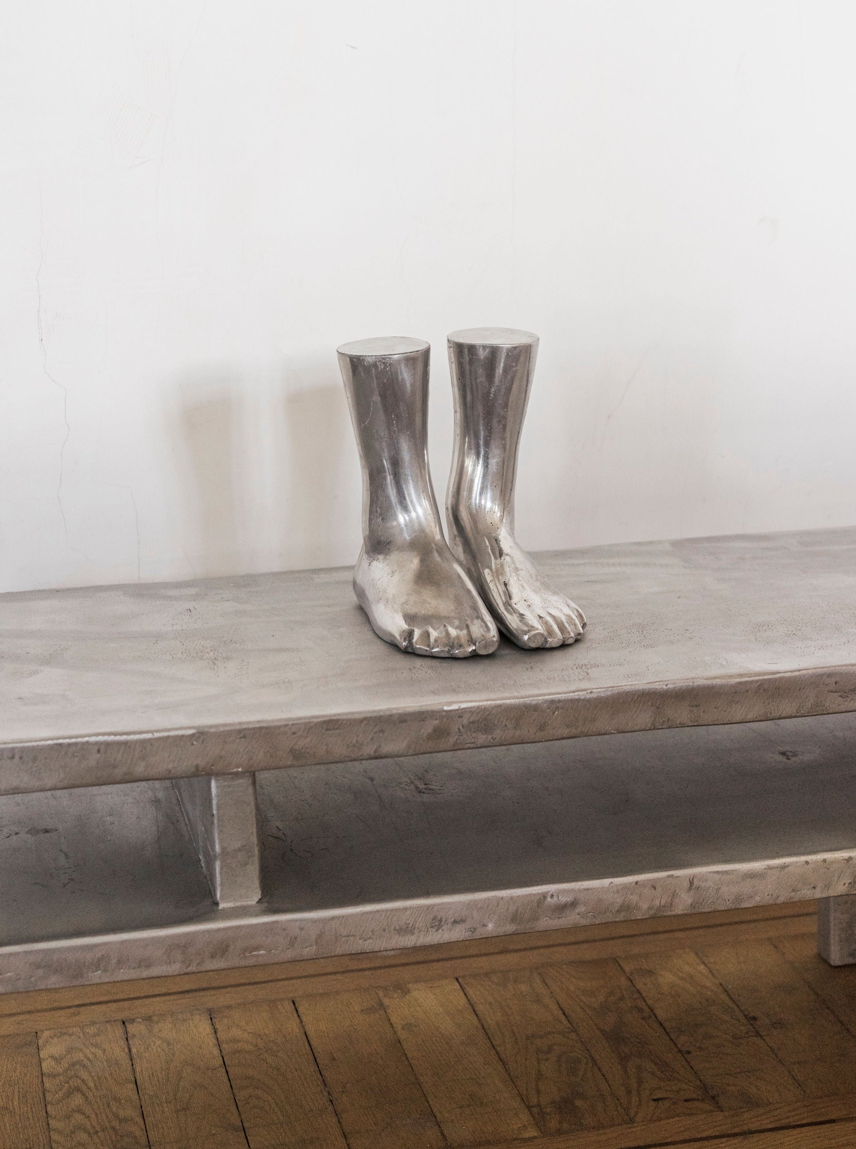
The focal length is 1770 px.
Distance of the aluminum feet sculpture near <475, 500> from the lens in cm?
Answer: Approximately 170 centimeters
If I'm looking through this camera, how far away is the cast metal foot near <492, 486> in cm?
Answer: Approximately 170 centimeters
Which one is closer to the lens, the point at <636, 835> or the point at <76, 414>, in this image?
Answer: The point at <636, 835>
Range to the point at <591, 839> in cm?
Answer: Approximately 156 centimeters
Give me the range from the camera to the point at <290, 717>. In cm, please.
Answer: Approximately 142 centimeters
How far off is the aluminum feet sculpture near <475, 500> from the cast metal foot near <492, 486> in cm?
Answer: Approximately 2 centimeters
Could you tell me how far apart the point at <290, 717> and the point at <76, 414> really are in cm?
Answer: Approximately 57 centimeters
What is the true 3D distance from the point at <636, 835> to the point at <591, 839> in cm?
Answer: Approximately 4 centimeters
